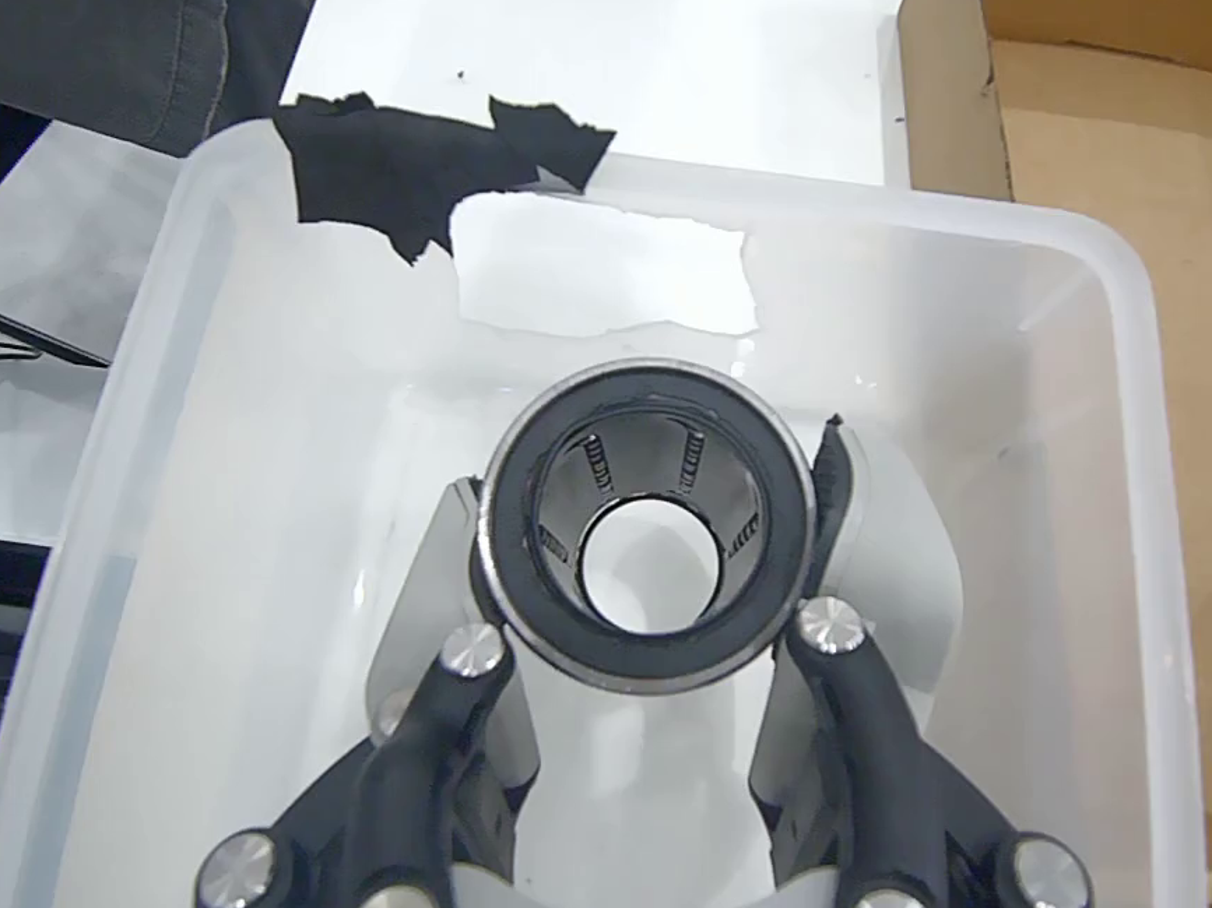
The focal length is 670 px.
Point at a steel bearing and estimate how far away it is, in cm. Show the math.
Pixel: (642, 655)
Edges: (555, 668), (738, 385)
Apparent size = sqrt((738 - 555)**2 + (668 - 385)**2) = 337 px
Real size ~ 5.2 cm
Depth = focal length * real size / apparent size = 670 * 5.2 / 337 = 10.3 cm
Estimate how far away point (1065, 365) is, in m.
0.146
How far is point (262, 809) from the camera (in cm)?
18.2
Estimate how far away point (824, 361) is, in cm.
19.2
